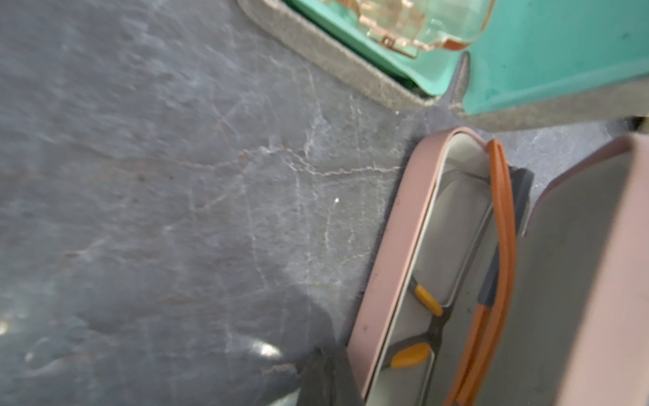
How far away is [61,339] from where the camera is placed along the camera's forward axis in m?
0.061

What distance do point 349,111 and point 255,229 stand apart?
4.8cm

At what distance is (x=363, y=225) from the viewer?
0.099m

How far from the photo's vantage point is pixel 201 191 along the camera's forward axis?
0.072 meters

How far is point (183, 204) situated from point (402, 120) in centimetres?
8.0

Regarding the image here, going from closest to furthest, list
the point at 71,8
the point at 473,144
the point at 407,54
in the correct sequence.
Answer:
the point at 71,8
the point at 407,54
the point at 473,144

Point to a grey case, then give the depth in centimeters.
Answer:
(555, 72), 6.4 centimeters

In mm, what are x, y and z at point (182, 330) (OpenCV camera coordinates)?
(-40, 33, 73)

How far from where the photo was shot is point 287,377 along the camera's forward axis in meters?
0.077

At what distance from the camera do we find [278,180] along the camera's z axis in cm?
8.2

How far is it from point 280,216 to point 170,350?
0.152 feet

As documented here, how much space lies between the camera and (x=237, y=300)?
80 mm

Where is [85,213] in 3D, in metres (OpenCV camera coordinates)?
(-0.055, 0.002, 0.061)

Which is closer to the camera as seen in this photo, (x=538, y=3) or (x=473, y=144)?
(x=538, y=3)

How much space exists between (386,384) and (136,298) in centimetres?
9.1

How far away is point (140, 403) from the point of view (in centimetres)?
7.0

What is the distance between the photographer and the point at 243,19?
0.073 metres
